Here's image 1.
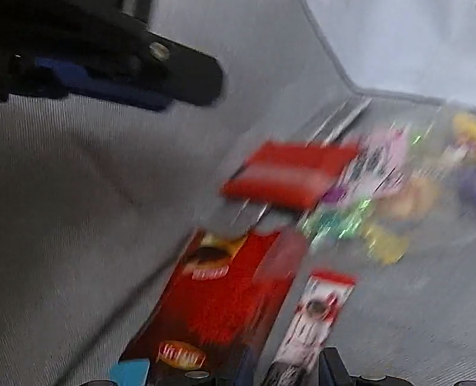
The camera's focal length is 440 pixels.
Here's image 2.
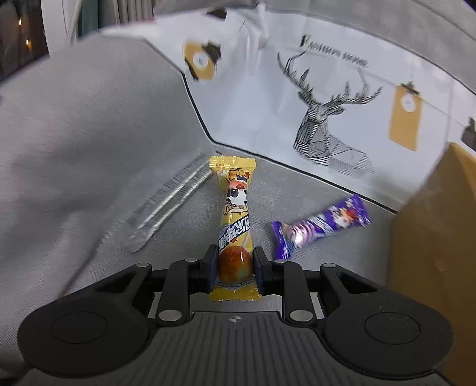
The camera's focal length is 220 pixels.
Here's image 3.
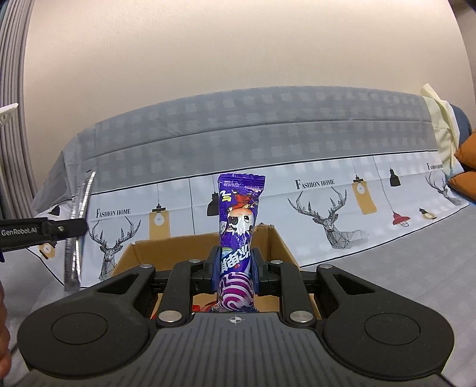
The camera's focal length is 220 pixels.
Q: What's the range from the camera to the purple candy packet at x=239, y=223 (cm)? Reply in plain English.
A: Roughly 13.7cm.
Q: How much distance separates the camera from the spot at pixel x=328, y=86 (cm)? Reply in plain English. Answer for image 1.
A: Roughly 35.2cm from the viewpoint.
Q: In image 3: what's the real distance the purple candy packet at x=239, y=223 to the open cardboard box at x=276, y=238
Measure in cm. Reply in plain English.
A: It comes to 26.5cm.
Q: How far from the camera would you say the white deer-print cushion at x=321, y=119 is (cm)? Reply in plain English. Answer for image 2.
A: Around 31.6cm.
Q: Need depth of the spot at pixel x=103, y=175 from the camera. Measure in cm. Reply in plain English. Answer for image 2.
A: Looks like 18.0cm.
